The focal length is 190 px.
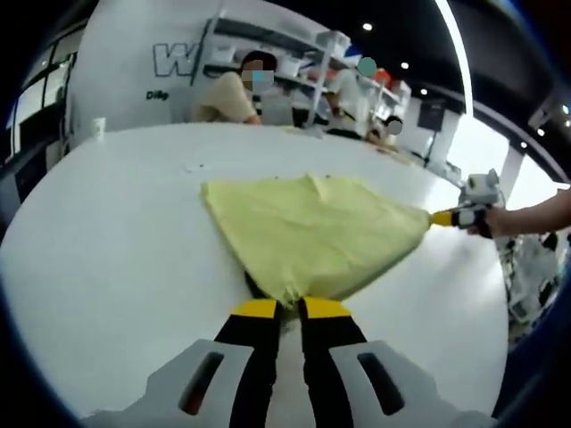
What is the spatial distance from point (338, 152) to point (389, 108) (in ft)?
13.233

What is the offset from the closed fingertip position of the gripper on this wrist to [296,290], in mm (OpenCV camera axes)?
(7, 3, 3)

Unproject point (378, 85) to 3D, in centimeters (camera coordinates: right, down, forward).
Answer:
(167.2, -245.5, 267.8)

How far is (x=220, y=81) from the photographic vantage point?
2.865 feet

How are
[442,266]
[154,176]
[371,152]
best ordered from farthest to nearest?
[371,152] > [154,176] > [442,266]

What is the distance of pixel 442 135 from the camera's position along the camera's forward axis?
3.698 m

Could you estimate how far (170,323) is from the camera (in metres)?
0.099

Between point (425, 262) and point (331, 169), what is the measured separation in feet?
1.093

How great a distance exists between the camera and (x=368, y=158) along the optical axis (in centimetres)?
81.5

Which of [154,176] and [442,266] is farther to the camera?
[154,176]

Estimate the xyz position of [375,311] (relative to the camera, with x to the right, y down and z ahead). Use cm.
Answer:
(7.8, 8.9, 14.6)

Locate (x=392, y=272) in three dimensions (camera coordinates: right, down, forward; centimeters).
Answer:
(12.1, 6.8, 19.5)

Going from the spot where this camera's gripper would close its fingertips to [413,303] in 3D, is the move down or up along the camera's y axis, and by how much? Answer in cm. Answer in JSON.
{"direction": "down", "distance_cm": 4.5}

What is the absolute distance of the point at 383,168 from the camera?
0.697m

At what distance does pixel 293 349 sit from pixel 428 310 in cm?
15.7

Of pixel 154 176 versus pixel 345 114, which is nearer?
pixel 154 176

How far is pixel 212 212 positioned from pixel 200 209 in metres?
0.021

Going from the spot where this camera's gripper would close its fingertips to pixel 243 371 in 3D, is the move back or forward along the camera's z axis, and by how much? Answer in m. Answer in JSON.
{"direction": "back", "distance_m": 0.080}

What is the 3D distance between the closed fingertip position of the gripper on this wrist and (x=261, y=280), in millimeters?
23

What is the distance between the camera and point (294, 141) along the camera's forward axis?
719mm

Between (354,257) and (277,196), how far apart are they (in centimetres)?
13.3

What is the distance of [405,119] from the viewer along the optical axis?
3.970 metres

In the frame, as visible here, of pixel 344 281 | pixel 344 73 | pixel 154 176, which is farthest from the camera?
pixel 344 73

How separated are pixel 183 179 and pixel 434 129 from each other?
2162 millimetres

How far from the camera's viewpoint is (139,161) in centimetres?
30.1

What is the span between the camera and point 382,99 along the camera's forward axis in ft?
10.337

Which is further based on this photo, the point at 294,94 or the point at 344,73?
the point at 294,94
